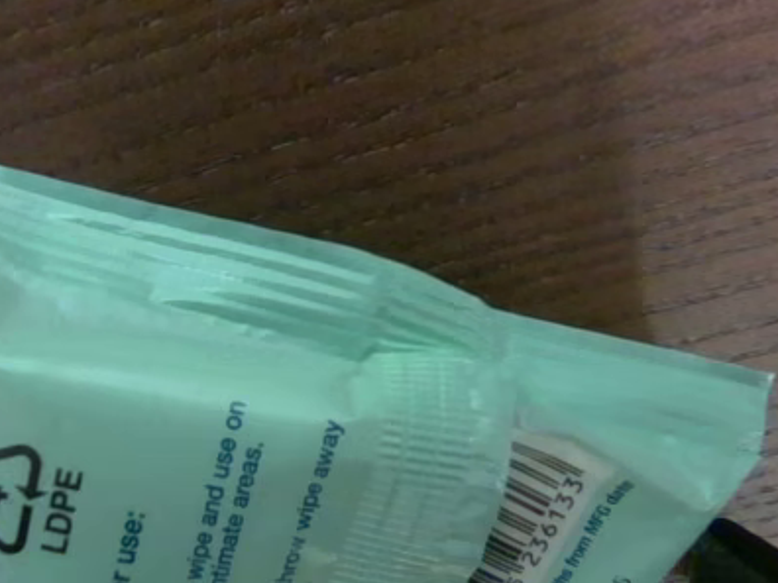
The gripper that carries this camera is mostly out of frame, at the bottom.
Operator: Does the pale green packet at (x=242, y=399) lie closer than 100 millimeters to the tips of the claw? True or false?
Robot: true
